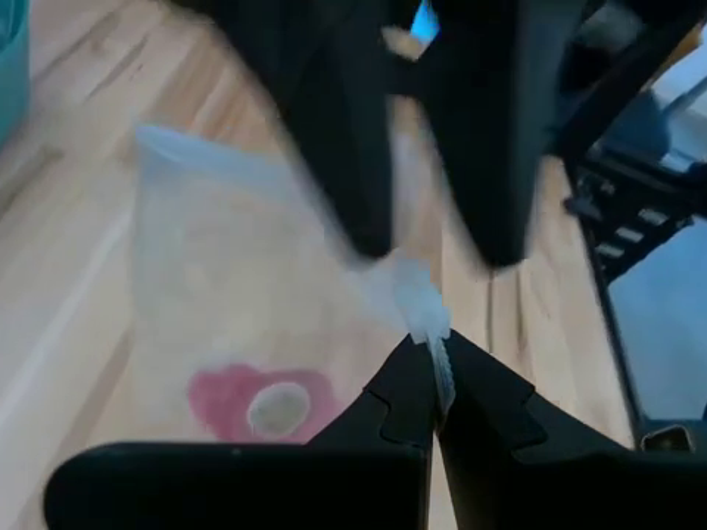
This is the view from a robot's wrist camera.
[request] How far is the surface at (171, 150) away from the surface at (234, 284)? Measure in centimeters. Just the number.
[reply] 15.1
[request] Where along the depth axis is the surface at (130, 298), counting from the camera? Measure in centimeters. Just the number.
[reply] 33.4
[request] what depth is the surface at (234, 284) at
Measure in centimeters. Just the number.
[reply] 37.0
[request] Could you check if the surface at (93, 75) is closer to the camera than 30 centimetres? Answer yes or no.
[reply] No
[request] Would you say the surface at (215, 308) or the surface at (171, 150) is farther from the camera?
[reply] surface at (171, 150)
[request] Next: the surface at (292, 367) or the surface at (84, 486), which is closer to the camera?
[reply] surface at (84, 486)
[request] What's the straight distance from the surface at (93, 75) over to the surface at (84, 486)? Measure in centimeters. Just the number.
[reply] 51.6
